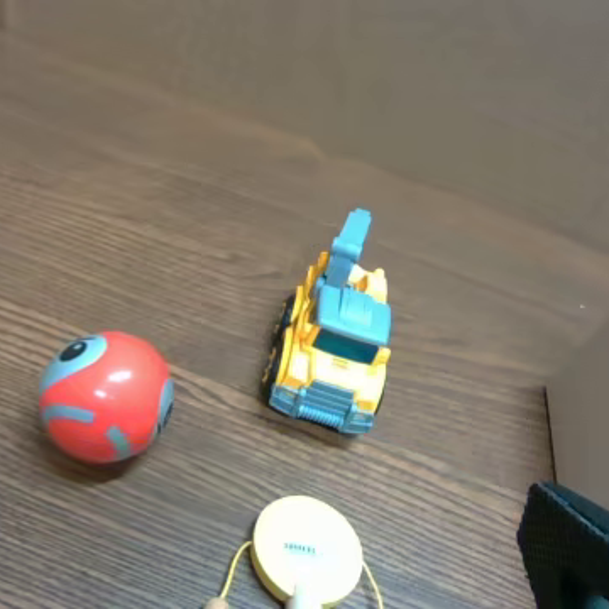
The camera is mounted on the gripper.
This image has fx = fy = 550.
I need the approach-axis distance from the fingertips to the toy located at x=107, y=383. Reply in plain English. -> The along-axis distance from the fingertips to the toy located at x=107, y=383 works out to 11.6 cm.
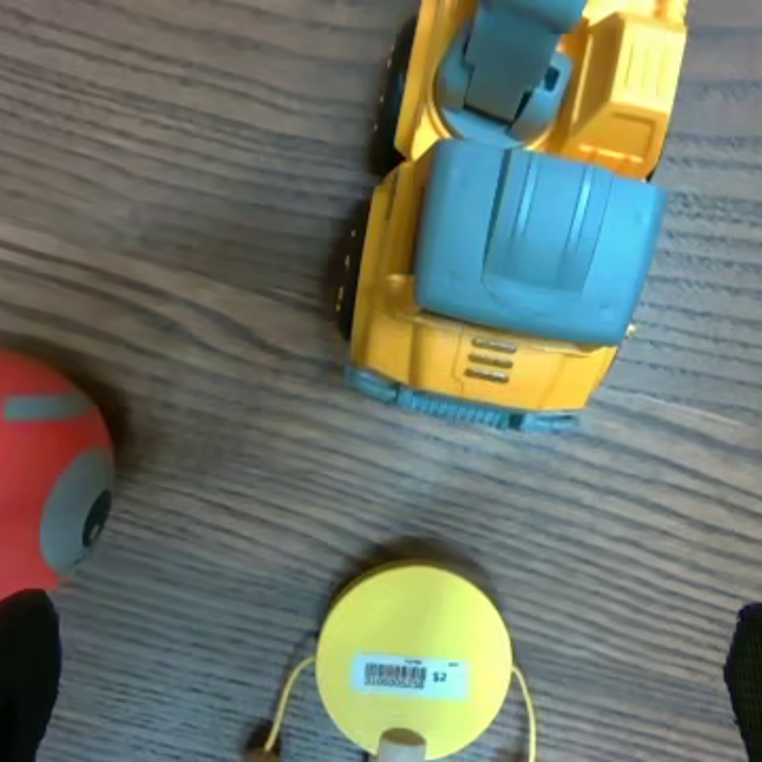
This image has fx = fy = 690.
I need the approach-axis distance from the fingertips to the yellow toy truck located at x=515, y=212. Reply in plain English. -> The along-axis distance from the fingertips to the yellow toy truck located at x=515, y=212 works out to 4.1 cm.
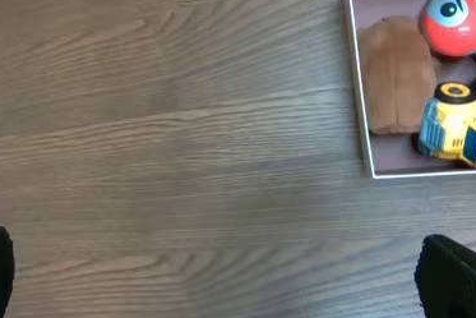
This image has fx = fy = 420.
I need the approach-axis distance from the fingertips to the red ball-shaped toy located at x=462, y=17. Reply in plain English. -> The along-axis distance from the fingertips to the red ball-shaped toy located at x=462, y=17 works out to 26.1 cm.
